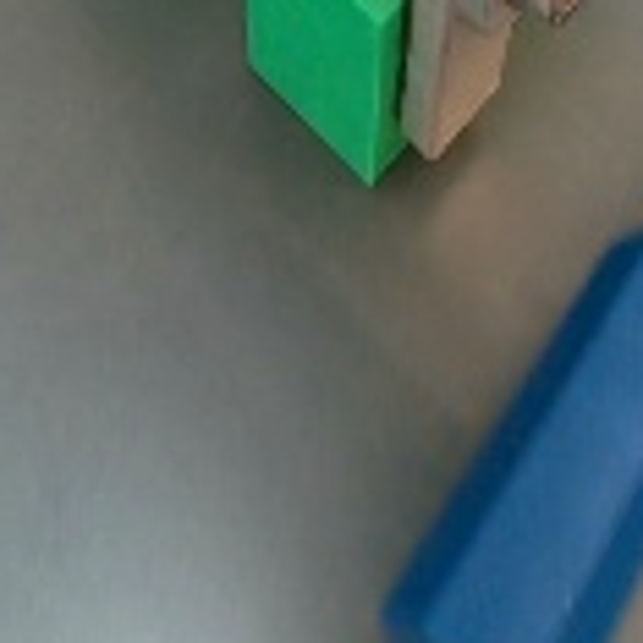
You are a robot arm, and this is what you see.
Q: hey which is further back, the spot at (541, 381) or the spot at (535, 222)
Answer in a sentence.
A: It's the spot at (535, 222).
Q: The spot at (480, 590) and the spot at (381, 305): how much farther off is the second one? Answer in a sentence.
A: It's 3.7 centimeters farther away.
Q: What is the Euclidean distance between the spot at (310, 277) and the spot at (535, 222)? Answer in a sentence.
A: That's roughly 3.8 centimeters.
Q: What's the range from the camera to the spot at (359, 480)? Tell me briefly.
A: 12.6 centimeters.
Q: camera to the spot at (618, 156) distance pls
Tell me briefly.
A: Roughly 14.8 centimeters from the viewpoint.
Q: Depth to the spot at (310, 277), please. Tell me briefly.
A: Close to 13.8 centimeters.
